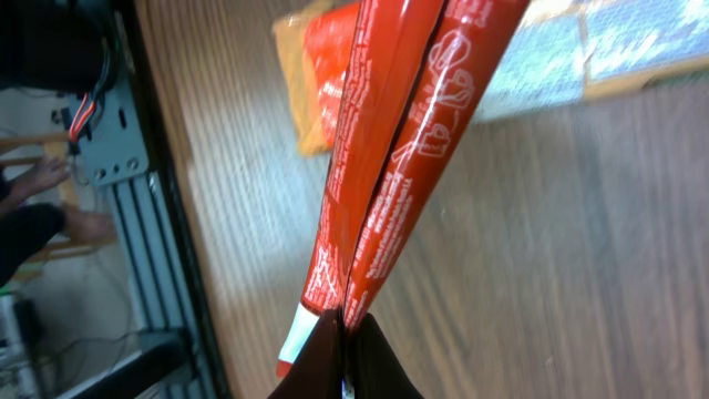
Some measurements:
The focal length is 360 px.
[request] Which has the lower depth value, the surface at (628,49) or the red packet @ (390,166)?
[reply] The red packet @ (390,166) is the nearer one.
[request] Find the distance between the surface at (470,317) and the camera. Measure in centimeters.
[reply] I'd say 23.2 cm.
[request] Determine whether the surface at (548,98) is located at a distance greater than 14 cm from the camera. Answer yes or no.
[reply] Yes.
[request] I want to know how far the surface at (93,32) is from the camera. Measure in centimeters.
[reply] That's 26.1 cm.
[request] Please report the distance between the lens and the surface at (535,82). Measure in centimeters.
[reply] Roughly 17.8 cm.
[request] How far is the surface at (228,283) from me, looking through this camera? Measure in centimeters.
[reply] It's 30.0 cm away.
